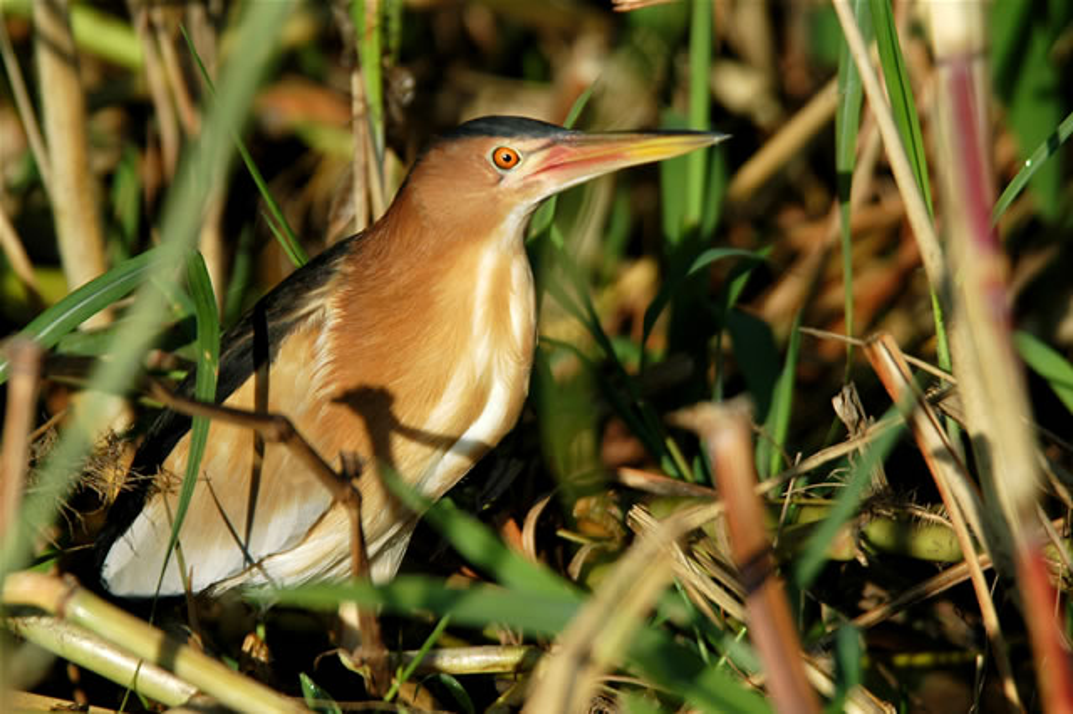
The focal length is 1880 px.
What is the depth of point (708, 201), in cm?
72.3
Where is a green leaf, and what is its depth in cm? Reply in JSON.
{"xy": [200, 389], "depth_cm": 52.8}
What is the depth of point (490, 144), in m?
0.57
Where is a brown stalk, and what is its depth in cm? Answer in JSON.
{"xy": [946, 485], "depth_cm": 50.9}
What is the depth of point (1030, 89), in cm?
73.4
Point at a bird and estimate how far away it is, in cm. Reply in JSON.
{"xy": [369, 372], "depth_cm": 57.5}
